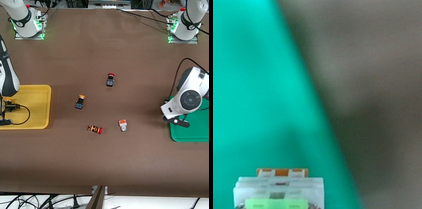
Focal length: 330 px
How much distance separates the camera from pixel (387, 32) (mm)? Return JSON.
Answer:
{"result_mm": 206}
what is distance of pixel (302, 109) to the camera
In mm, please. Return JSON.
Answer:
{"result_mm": 197}
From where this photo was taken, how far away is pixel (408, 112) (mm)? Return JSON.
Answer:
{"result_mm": 224}
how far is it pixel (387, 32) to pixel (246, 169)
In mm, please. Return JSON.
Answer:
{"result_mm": 141}
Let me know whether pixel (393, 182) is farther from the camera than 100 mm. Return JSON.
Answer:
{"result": true}
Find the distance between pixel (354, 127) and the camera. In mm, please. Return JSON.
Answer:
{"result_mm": 231}
